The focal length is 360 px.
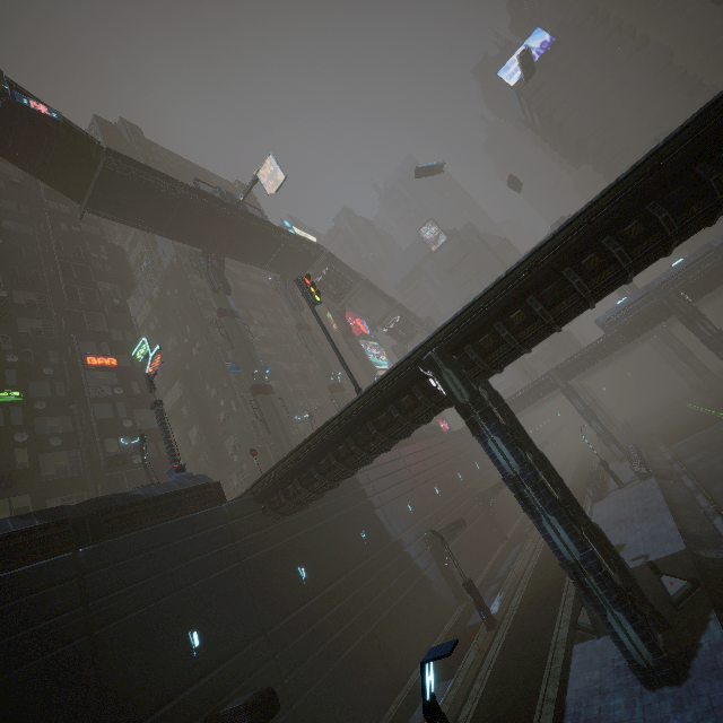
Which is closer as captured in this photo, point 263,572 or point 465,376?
point 465,376

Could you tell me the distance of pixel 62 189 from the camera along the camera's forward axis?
27.6 meters

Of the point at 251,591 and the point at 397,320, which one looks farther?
the point at 397,320

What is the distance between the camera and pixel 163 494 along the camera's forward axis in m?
17.0

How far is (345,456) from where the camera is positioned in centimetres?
1669

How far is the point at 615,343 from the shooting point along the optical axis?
1560 inches

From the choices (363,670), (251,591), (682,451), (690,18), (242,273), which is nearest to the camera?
(251,591)

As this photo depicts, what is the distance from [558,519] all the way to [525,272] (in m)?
8.38

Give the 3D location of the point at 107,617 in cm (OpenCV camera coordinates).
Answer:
(-888, 896, 1266)

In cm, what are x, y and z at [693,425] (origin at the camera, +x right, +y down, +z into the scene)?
(3938, 758, 4294)

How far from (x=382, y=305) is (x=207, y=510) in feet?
136

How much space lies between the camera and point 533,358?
2598 inches

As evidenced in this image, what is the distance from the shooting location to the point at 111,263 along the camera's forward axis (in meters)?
38.3

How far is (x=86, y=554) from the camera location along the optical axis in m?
13.3

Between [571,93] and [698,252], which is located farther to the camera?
[571,93]

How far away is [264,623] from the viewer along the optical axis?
16.3 metres

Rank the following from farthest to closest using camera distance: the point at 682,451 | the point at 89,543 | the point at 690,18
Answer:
1. the point at 690,18
2. the point at 682,451
3. the point at 89,543

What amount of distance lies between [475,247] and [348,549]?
221ft

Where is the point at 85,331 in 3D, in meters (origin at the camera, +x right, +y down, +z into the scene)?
(-22.71, -2.46, 29.72)

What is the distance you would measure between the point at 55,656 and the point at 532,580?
23.7m

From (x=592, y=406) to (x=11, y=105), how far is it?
2876 inches

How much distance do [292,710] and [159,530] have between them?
9.23 m

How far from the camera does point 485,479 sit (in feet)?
139
